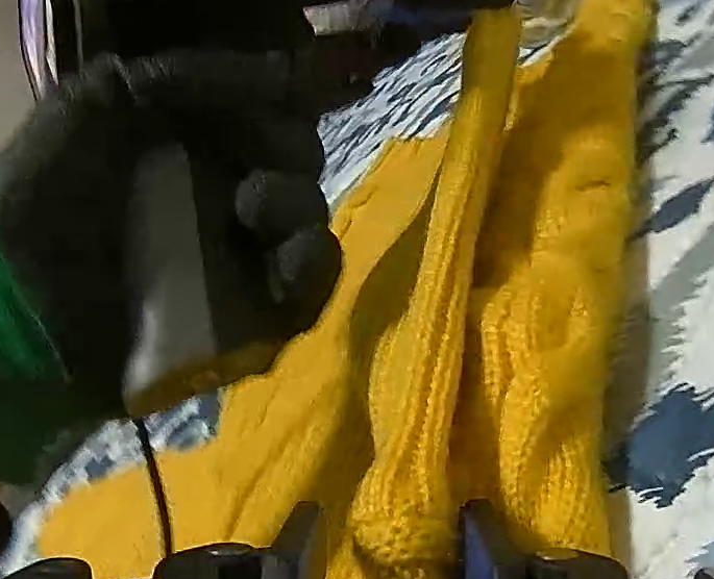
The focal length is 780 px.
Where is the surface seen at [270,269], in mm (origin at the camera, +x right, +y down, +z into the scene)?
(-23, -6, 209)

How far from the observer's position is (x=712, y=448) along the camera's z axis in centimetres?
14.3

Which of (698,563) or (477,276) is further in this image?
(477,276)

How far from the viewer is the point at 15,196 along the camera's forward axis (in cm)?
18.9

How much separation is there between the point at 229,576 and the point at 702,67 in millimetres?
266

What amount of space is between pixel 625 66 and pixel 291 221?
0.173 meters

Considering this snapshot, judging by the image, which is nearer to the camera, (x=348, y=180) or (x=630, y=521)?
(x=630, y=521)

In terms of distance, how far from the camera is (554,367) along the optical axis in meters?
0.172

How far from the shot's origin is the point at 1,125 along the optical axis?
2277 mm

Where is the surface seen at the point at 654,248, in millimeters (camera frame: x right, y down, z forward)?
(86, -13, 214)

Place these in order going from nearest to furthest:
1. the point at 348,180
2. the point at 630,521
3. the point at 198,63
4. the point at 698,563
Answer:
the point at 698,563
the point at 630,521
the point at 198,63
the point at 348,180

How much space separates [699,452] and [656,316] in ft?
0.170

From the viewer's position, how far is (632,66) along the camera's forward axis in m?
0.299

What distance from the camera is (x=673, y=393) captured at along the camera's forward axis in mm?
164

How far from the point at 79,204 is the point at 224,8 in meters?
0.079

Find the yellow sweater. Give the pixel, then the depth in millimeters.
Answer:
(537, 301), 188 millimeters

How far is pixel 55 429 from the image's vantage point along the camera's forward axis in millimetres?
195

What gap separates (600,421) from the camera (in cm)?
17.5
